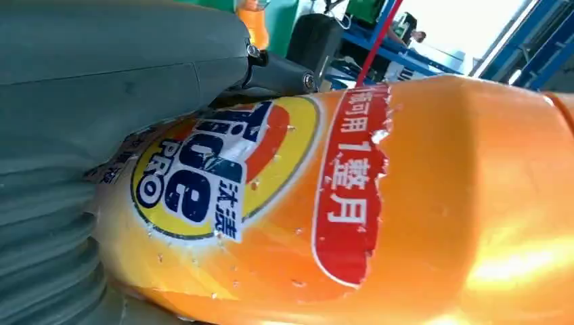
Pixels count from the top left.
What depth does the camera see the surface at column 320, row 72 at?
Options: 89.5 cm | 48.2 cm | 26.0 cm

89.5 cm

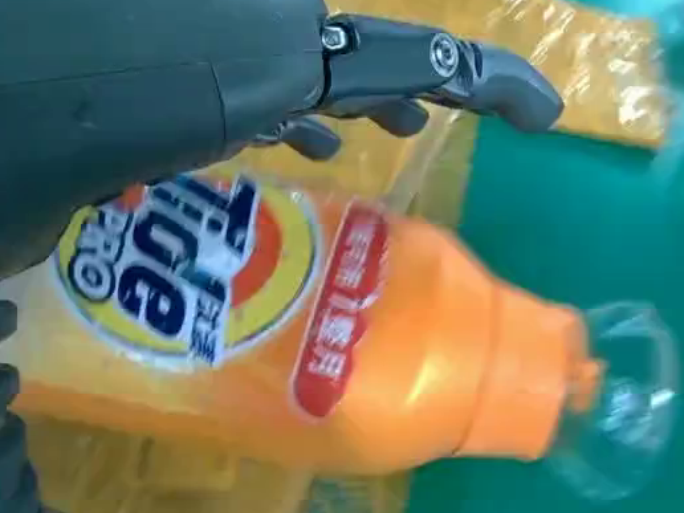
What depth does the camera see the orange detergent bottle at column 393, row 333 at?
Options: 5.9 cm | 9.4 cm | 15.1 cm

15.1 cm

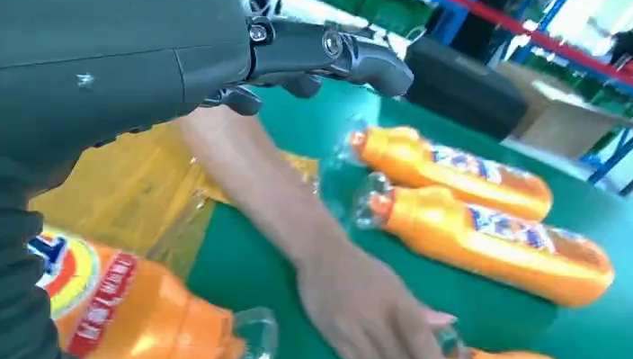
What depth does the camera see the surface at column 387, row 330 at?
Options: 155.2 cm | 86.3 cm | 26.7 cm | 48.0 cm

26.7 cm

